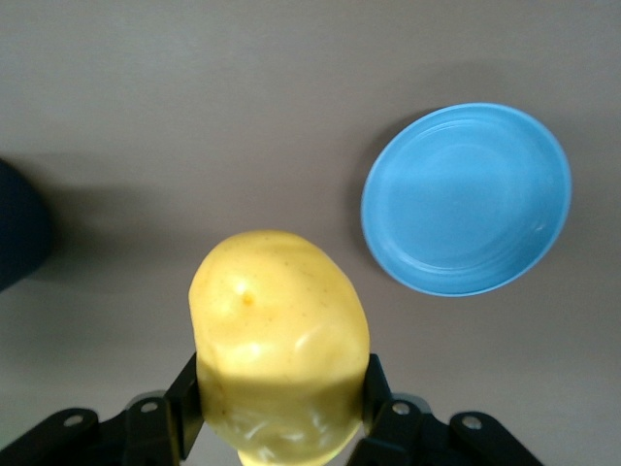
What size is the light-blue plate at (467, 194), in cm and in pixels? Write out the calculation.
Actual size ≈ 19.8 cm
Edges: (377, 259), (555, 140)
Size in pixels = √((555 - 377)² + (259 - 140)²) = 214 px
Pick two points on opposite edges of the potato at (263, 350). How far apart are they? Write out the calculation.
Actual size ≈ 6.0 cm
Edges: (197, 357), (369, 339)
Size in pixels = √((369 - 197)² + (357 - 339)²) = 173 px
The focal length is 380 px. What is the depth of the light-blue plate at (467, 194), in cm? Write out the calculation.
Depth = focal length × actual size / size in pixels = 380 × 19.8 / 214 = 35.2 cm
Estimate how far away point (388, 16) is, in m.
0.332
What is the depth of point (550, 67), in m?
0.336
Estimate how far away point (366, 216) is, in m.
0.380
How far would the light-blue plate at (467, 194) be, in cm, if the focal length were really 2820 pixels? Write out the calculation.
Depth = focal length × actual size / size in pixels = 2820 × 19.8 / 214 = 260.9 cm
